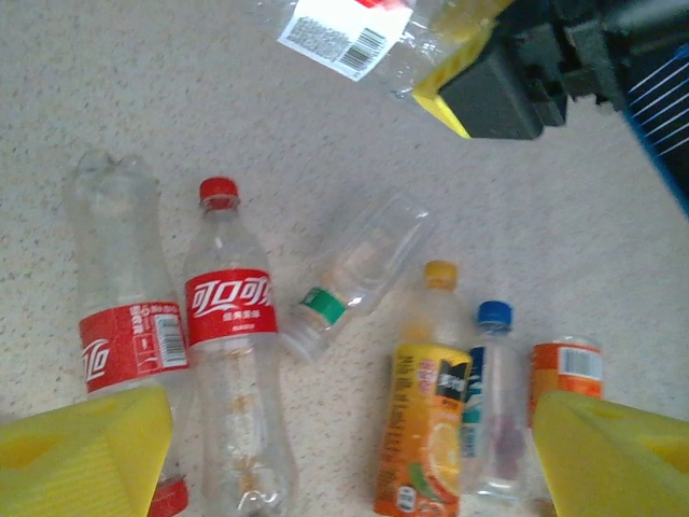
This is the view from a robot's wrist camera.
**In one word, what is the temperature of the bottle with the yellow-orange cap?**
Unknown

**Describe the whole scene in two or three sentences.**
Several plastic bottles, some with red labels and others with orange or green ones, lie on a pale speckled surface along with an orange cylindrical container. Yellow gripper fingers show at the bottom corners of the view. At the top, a black and yellow gripper is next to a clear plastic item with a white barcode label.

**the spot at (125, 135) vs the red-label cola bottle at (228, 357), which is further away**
The spot at (125, 135).

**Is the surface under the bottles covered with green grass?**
No, the surface is pale and speckled.

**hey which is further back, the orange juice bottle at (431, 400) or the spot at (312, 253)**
The spot at (312, 253).

